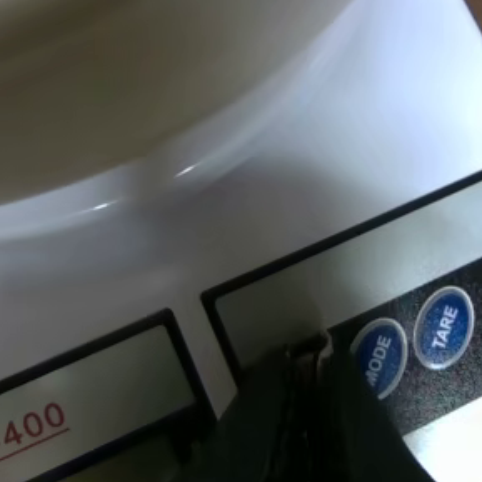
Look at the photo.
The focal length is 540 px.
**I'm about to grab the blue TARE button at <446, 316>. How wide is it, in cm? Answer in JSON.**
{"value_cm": 1.1}

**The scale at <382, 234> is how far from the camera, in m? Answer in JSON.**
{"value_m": 0.104}

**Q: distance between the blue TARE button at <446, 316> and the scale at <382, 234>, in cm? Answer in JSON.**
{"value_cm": 2.0}

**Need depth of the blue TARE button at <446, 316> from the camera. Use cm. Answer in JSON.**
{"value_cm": 10.4}

